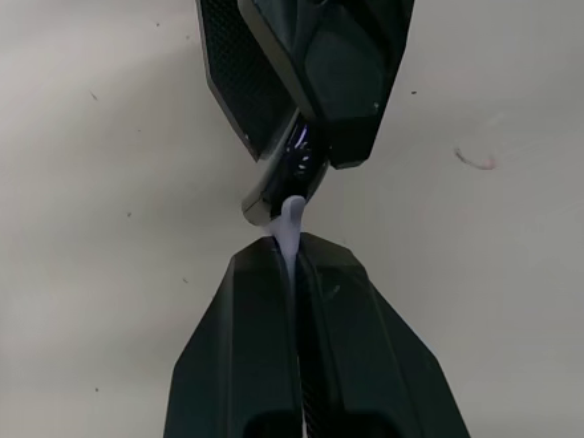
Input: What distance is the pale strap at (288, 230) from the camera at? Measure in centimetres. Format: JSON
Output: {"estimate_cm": 9.3}
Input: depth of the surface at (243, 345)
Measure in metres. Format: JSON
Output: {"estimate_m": 0.065}
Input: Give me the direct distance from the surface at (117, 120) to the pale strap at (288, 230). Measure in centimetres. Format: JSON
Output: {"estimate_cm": 12.8}
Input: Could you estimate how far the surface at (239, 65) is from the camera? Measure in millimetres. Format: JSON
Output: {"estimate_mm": 120}
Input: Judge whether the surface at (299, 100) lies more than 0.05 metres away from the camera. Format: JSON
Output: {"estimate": true}
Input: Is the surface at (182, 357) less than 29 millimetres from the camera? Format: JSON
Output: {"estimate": false}
